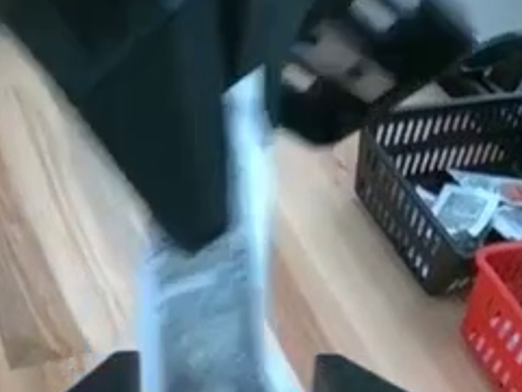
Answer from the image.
depth of the small white packet at pixel 215,332
Answer:
111 millimetres.
Checking: how far is the spot at pixel 520,57 from my camera right now?
Answer:
566 millimetres.
Camera-to-spot at pixel 365,332 range?
Answer:
376 millimetres.
Let me know the depth of the spot at pixel 509,48.
Answer:
556 millimetres.
Could you estimate how far the spot at pixel 334,368 is from the camera?
Answer:
100 millimetres.
How far does the spot at pixel 144,172 lie from the point of view of this shot?
Answer:
116 millimetres.
